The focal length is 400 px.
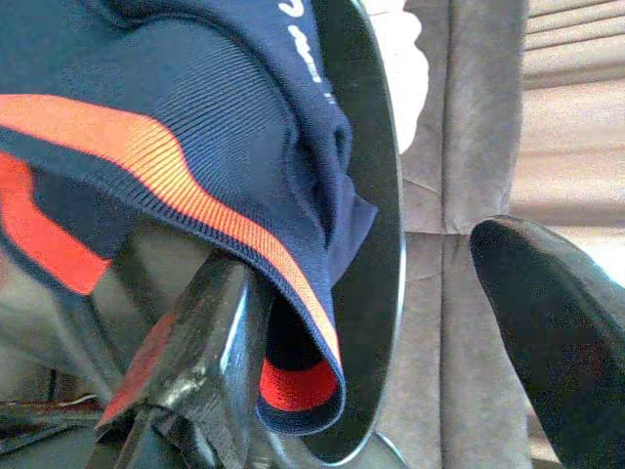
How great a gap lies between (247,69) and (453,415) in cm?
98.3

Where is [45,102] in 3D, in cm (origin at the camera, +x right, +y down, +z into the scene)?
(-5.1, -2.4, 7.5)

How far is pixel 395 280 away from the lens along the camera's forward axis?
0.387 m

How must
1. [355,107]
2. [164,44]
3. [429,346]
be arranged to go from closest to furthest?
[164,44] → [355,107] → [429,346]

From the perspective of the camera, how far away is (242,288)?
0.070m

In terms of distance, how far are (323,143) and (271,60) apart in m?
0.032

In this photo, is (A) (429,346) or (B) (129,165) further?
(A) (429,346)

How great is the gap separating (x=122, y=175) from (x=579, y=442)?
0.089m

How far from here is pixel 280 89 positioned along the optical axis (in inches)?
4.51

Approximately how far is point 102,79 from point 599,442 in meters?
0.110

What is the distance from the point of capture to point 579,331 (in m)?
0.065

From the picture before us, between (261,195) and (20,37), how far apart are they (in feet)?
0.223

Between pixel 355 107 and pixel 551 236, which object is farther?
pixel 355 107

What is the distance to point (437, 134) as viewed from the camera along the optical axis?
0.947 metres

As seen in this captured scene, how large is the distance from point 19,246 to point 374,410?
0.301m

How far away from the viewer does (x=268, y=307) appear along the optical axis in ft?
0.263

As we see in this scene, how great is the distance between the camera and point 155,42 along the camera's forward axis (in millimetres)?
89

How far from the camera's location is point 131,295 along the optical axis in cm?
10.2

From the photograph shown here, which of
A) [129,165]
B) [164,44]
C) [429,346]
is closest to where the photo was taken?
[129,165]

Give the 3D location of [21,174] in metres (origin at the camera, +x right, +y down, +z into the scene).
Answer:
(-0.063, -0.012, 0.085)

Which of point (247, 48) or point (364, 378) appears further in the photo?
point (364, 378)

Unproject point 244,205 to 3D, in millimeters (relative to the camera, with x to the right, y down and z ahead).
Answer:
(-16, -5, 89)

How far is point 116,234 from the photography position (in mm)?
87
